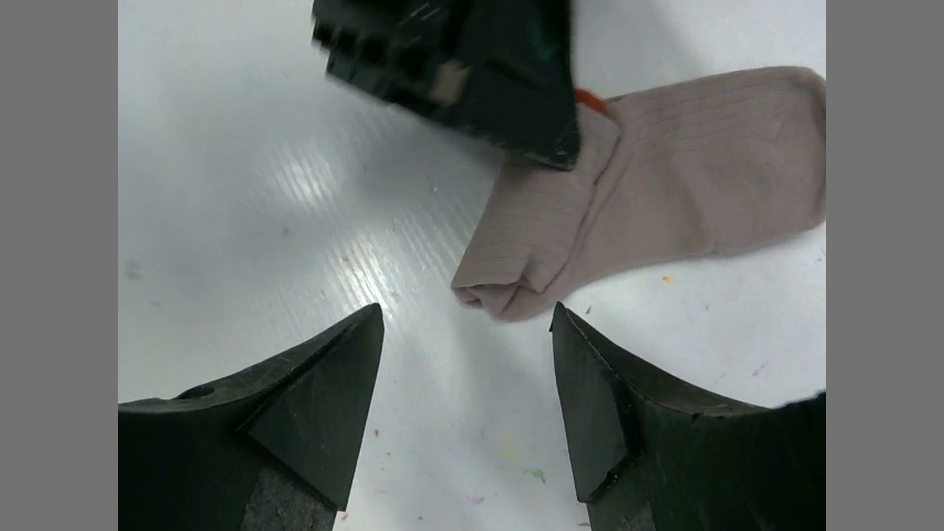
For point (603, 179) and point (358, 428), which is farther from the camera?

point (603, 179)

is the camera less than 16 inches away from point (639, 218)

yes

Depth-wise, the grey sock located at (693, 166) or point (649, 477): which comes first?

point (649, 477)

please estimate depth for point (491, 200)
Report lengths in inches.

8.0

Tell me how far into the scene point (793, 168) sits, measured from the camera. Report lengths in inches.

7.7

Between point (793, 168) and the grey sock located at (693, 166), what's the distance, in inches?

1.7

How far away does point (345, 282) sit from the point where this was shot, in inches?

8.4

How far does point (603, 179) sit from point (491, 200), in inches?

2.1

